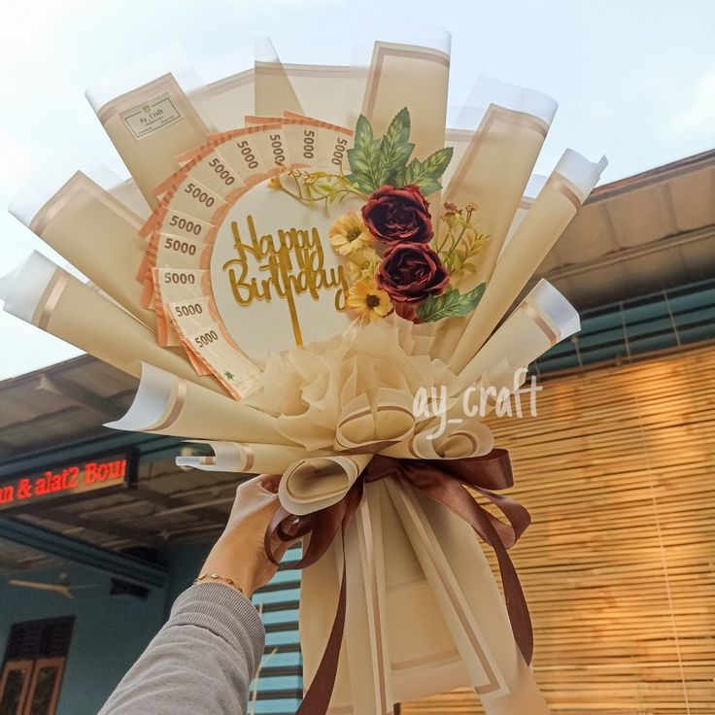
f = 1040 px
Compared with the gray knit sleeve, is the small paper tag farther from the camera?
yes
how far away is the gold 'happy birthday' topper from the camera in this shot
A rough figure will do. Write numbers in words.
forty-two inches
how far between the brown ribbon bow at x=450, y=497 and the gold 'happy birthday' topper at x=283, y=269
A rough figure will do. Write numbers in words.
eleven inches
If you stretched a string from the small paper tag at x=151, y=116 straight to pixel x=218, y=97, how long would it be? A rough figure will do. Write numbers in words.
three inches
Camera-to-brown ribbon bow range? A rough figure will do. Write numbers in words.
thirty-eight inches
